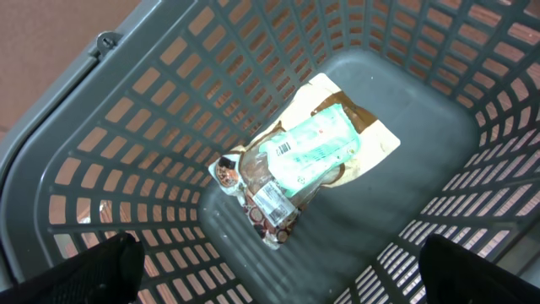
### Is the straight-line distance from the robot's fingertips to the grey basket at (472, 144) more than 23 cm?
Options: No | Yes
Yes

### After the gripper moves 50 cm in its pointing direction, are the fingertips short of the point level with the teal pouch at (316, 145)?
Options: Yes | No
No

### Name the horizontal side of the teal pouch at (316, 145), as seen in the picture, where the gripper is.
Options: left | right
left

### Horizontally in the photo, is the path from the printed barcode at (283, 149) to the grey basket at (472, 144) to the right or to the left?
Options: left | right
right

